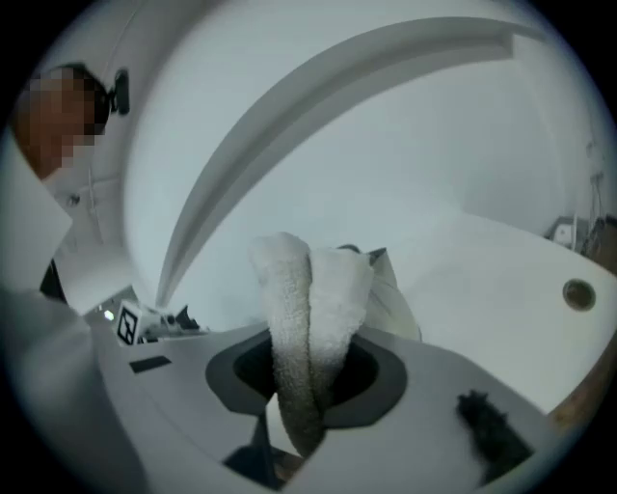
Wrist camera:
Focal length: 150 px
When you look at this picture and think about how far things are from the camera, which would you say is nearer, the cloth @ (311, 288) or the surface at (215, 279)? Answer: cloth @ (311, 288)
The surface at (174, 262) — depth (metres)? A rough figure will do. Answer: 1.09
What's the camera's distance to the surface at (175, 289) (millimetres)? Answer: 1403
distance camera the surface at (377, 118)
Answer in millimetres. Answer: 383
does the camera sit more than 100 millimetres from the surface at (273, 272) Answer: no
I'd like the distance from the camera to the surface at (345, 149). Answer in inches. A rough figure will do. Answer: 18
